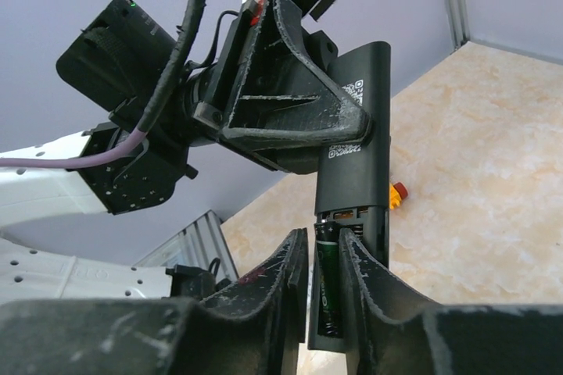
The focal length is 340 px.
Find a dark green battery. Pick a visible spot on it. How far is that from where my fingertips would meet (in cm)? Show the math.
Where the fingertips would meet: pixel (322, 236), depth ≈ 14.9 cm
Dark green battery: pixel (330, 327), depth ≈ 14.2 cm
Forward = object depth − fingertip depth = 14.2 − 14.9 = -0.7 cm
Right of the fingertips ≈ 0.3 cm
Down from the fingertips ≈ 3.8 cm
Distance = √(forward² + right² + down²) = √((-0.7)² + 0.3² + 3.8²) = 3.9 cm
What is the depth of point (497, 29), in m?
0.721
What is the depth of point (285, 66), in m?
0.196
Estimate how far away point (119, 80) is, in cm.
23.0
